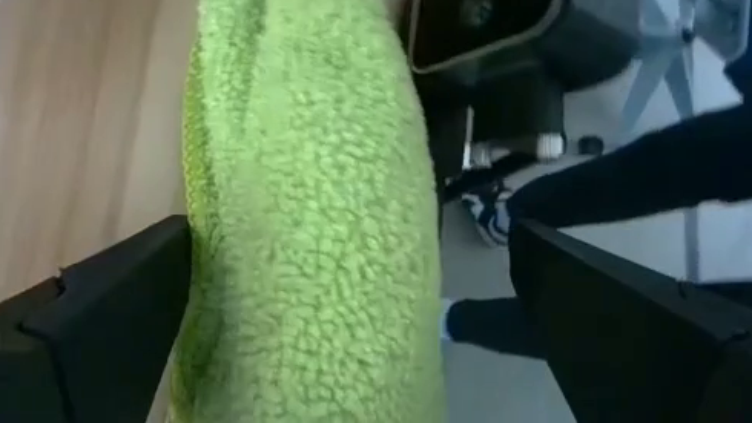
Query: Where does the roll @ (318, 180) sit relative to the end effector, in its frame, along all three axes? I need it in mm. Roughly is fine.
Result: 8 mm left / 21 mm up / 16 mm back
